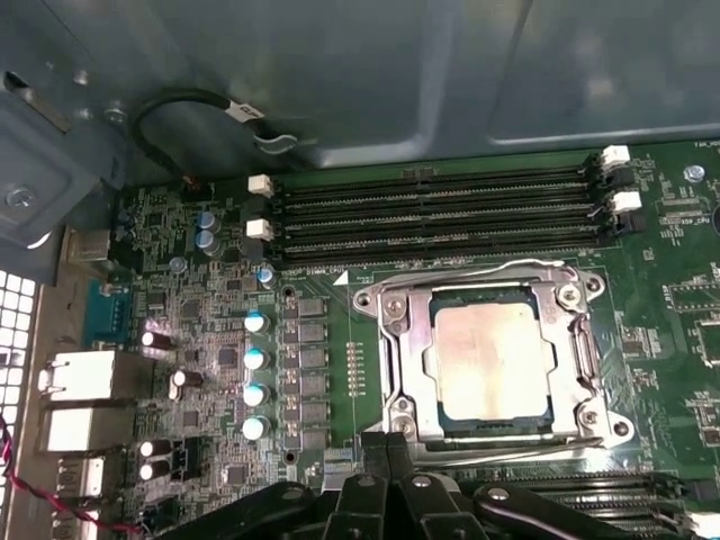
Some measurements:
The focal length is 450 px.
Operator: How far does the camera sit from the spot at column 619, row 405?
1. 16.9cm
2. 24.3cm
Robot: 1.
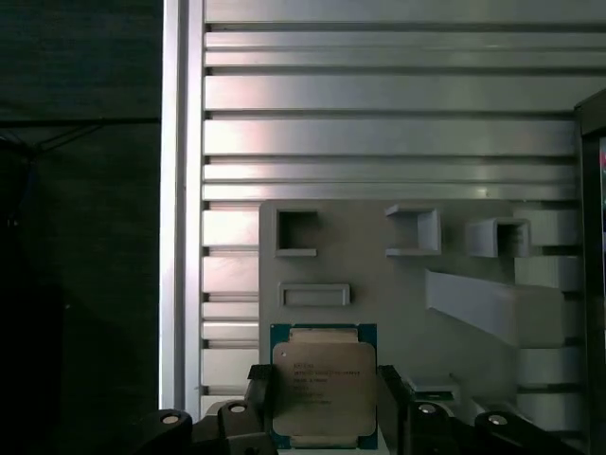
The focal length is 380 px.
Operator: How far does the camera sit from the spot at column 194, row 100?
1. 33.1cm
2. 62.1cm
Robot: 1.
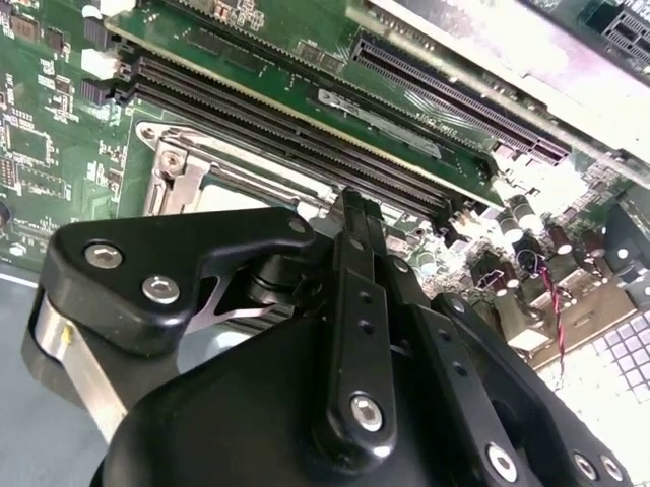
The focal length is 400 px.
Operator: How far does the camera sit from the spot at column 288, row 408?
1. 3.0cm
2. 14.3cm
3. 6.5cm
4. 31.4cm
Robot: 3.
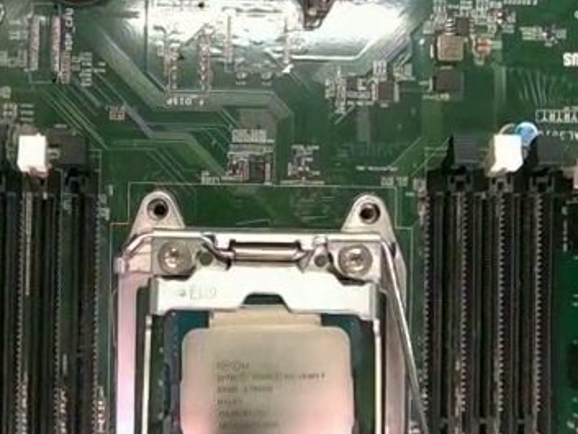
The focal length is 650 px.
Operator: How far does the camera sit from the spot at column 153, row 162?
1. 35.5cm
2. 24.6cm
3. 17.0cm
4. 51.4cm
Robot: 3.
